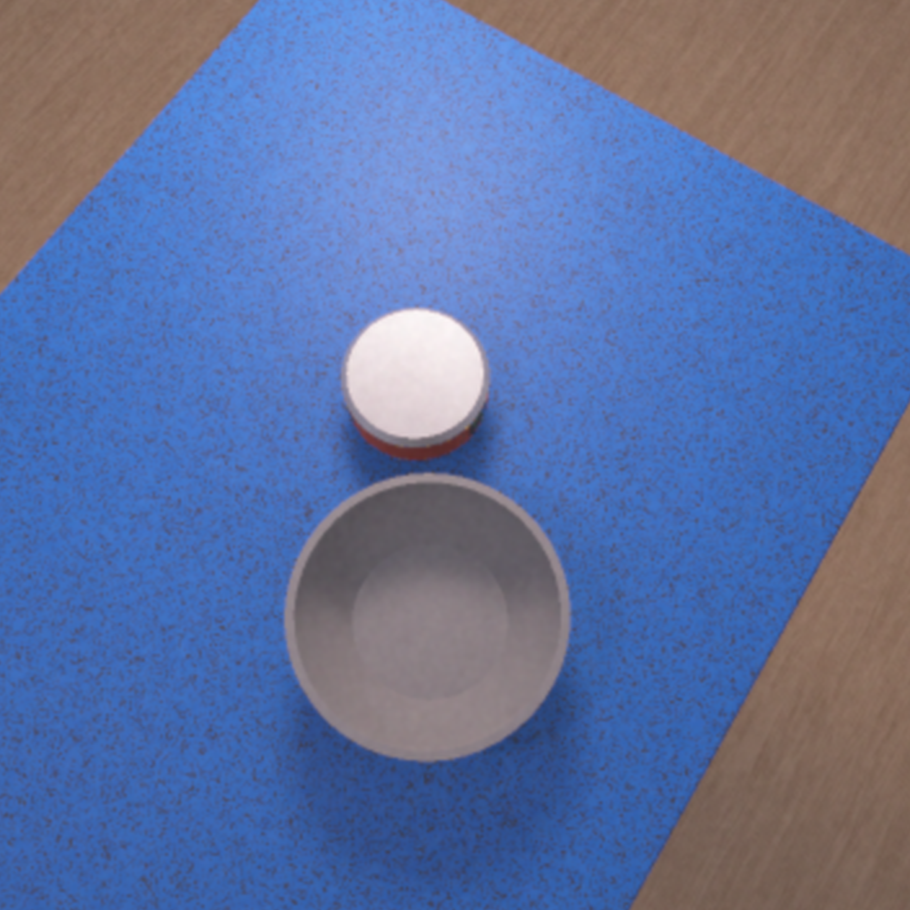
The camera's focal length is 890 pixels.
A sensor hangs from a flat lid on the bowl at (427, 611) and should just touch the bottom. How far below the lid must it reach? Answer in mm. 41
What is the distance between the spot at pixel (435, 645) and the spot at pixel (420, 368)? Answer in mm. 155
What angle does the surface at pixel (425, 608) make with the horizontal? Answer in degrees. 0
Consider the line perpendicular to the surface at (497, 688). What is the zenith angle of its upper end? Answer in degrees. 49
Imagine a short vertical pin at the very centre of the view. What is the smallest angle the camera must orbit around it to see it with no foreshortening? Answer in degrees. 73
